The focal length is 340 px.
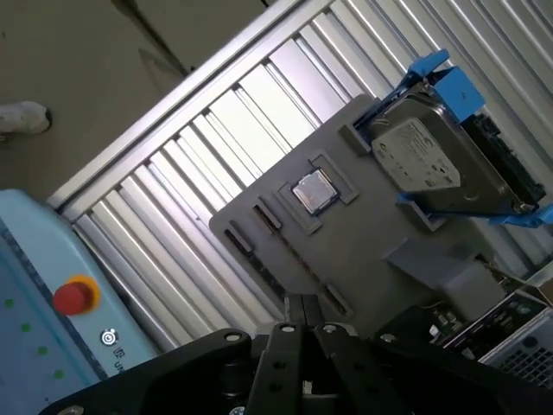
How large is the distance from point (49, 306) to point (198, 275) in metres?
0.143

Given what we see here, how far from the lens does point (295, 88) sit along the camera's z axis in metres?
0.342

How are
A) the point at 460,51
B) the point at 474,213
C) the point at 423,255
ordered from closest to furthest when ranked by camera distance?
the point at 474,213 → the point at 423,255 → the point at 460,51

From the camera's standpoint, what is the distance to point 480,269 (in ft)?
0.681

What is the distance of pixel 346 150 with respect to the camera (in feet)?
1.105

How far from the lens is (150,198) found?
1.148ft

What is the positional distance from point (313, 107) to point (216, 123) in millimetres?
99

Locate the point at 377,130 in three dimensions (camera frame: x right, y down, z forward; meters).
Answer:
(0.083, -0.067, 0.281)

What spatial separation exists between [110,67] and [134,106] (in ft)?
0.490

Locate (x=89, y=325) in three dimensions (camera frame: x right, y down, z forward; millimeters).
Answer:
(-180, 109, 324)

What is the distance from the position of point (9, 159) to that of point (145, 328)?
110.2cm

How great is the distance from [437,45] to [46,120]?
116.7 centimetres

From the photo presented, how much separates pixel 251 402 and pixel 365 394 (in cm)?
2.6

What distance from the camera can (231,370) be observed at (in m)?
0.105

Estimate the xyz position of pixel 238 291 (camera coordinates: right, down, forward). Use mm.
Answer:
(-40, 83, 355)

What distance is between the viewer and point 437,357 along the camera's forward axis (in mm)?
98

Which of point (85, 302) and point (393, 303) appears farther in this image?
point (393, 303)

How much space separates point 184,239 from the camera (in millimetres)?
352

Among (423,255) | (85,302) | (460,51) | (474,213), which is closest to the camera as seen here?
(474,213)

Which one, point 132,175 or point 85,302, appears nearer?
point 85,302

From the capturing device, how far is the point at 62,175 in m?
1.099

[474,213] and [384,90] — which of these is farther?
[384,90]

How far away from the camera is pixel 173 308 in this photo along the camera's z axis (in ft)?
1.171
